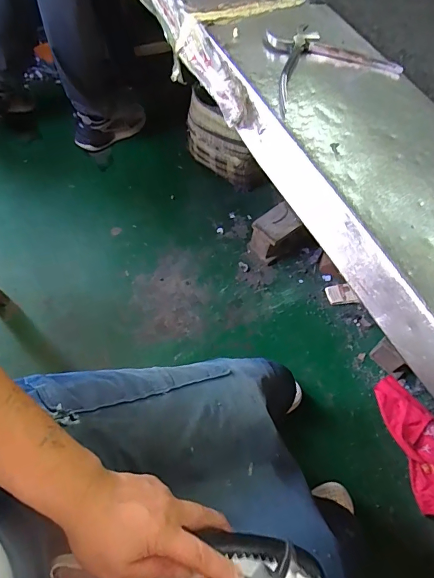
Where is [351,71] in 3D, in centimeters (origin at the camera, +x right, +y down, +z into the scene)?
(19.2, -31.1, 57.7)

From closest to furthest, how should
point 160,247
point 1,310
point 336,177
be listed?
point 336,177
point 1,310
point 160,247

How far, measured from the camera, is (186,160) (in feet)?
4.694

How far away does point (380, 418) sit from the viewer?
1027 millimetres

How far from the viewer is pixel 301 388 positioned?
1.017 meters

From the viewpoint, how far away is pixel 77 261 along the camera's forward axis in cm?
121.1

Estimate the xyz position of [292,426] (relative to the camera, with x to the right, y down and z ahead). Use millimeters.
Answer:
(182, 332, 970)

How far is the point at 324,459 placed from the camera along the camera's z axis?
944 mm

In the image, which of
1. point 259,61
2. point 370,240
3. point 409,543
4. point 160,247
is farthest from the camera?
point 160,247

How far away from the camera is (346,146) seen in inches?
18.90

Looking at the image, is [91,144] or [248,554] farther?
[91,144]

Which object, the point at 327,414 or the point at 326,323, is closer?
the point at 327,414

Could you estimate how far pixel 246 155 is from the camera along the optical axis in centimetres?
129.4

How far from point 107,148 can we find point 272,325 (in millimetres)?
840

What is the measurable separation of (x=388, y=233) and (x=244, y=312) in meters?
0.740

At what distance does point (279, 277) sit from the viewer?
1219mm

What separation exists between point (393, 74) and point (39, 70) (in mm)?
1544

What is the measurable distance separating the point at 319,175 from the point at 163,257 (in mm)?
796

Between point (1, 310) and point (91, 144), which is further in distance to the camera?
point (91, 144)

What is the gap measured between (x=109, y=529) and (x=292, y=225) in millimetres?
972

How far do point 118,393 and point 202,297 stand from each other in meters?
0.718

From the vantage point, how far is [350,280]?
0.425 m

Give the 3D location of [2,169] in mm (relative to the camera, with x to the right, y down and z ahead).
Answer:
(-720, -401, 1356)
